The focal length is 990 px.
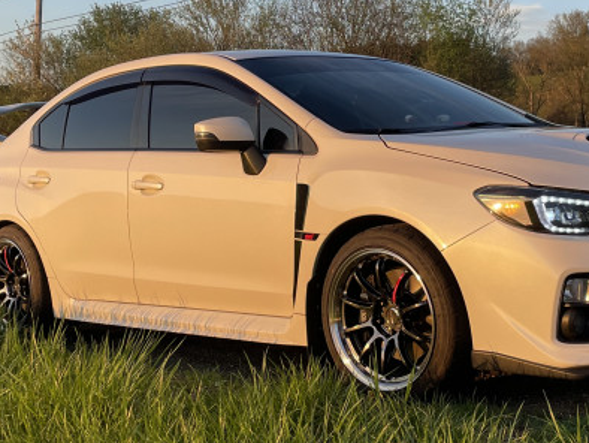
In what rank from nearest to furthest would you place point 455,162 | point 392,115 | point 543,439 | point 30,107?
point 543,439 → point 455,162 → point 392,115 → point 30,107

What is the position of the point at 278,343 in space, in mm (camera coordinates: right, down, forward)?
(-72, 565, 4627)

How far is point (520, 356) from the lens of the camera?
3.80 metres

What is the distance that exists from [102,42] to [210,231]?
1583 inches

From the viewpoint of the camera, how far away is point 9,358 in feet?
15.8

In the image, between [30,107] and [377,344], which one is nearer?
[377,344]

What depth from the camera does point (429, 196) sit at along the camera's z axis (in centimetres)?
402

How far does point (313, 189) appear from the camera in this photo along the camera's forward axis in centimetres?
445

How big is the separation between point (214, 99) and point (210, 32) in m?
26.3

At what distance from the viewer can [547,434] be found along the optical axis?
355 centimetres

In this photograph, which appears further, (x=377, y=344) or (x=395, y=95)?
(x=395, y=95)

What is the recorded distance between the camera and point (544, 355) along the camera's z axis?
3.74m

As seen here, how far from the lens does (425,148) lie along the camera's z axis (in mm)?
4227

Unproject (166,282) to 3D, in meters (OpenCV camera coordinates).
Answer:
(-0.65, 0.31, 5.11)

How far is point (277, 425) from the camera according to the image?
334 cm

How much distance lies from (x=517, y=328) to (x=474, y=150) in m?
0.79

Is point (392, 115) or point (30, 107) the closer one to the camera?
point (392, 115)

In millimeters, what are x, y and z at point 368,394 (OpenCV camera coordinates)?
(300, 696, 4015)

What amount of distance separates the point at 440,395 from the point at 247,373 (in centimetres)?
142

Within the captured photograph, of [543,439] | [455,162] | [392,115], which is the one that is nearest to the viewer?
[543,439]

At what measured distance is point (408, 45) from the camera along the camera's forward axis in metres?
35.3

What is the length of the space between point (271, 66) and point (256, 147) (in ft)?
2.13

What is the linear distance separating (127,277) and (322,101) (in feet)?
4.77
